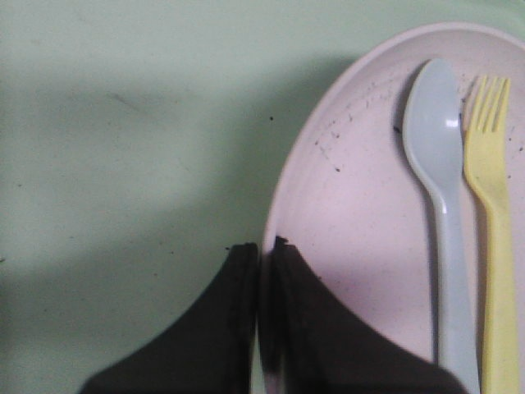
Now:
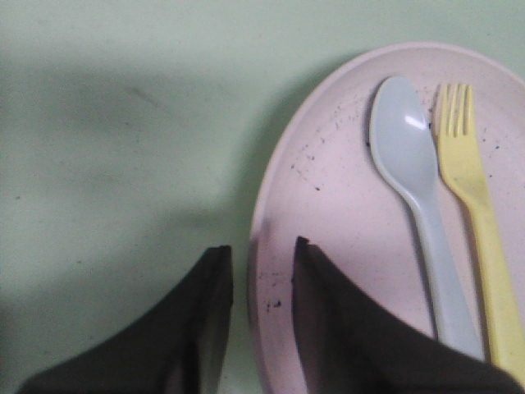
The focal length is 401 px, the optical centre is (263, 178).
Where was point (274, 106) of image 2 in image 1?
[236, 104]
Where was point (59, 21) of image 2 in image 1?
[46, 40]
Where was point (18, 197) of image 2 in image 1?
[18, 187]
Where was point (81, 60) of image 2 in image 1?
[66, 72]
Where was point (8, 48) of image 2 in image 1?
[4, 64]
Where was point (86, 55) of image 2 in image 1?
[70, 67]
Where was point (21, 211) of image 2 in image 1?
[21, 199]
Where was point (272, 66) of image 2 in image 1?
[234, 71]
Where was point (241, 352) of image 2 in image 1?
hidden
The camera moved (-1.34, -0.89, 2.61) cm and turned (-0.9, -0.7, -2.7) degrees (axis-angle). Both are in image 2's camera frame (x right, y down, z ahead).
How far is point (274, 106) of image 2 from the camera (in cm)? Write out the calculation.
Same point in image 1: (236, 104)
Lens distortion: small
Without the rotation = (236, 104) rotated by (0.9, 0.7, 2.7) degrees = (245, 96)
Disparity in x = 245 - 274 = -29 px
Pixels from centre = 245 - 263 = -18 px
Depth = (focal length · move right - pixels from centre · move ahead) / disparity = (401 · (-1.34) - (-18) · 2.61) / (-29) = (-537.34 - (-46.98)) / (-29) = -490.36 / (-29) = 16.9 cm
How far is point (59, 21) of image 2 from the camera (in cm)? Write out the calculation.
Same point in image 1: (46, 40)
Lens distortion: small
Without the rotation = (46, 40) rotated by (0.9, 0.7, 2.7) degrees = (58, 24)
Disparity in y = 24 - 21 = 3 px, too small to triangulate
Depth ≈ 14.1 cm
